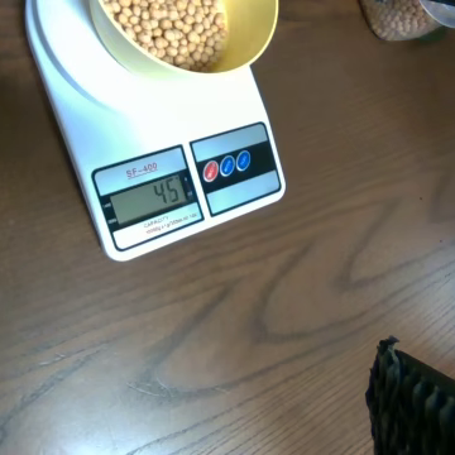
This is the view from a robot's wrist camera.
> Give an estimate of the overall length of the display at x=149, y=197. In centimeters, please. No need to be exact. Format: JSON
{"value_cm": 5}
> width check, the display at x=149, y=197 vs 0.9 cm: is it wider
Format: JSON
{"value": true}
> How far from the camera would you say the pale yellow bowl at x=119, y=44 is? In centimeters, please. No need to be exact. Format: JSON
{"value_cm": 22}
